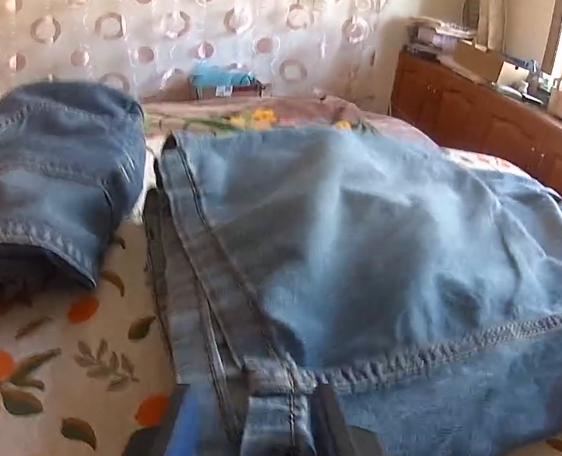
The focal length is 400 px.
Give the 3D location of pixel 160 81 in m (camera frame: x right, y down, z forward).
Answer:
(-0.578, -0.753, 1.865)

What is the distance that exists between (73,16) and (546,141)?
2090 millimetres

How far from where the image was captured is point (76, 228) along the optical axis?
0.19 meters

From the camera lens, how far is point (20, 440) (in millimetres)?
128

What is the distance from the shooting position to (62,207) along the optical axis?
7.32 inches

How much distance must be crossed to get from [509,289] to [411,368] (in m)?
0.10

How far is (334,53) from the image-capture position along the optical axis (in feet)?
6.58

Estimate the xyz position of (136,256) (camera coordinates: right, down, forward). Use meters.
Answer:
(-0.089, 0.016, 0.238)

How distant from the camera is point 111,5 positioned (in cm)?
157.2

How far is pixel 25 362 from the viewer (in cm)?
16.2

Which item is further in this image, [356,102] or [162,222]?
[356,102]

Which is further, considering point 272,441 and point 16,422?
point 16,422

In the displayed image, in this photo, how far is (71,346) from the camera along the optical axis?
176 mm

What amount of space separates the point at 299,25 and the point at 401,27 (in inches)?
23.25

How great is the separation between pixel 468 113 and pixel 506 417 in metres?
1.85

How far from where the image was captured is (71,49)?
1.62 metres

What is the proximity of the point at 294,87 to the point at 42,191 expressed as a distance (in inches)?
79.56

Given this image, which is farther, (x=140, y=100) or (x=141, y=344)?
(x=140, y=100)

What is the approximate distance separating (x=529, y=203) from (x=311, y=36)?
1816 mm

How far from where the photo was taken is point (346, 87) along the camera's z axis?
2.12m

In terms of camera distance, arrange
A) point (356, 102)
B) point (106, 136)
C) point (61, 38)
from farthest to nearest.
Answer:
point (356, 102) → point (61, 38) → point (106, 136)

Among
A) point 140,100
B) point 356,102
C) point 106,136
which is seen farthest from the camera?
point 356,102

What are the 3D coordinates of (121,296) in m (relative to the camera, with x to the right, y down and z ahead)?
(-0.088, 0.036, 0.209)
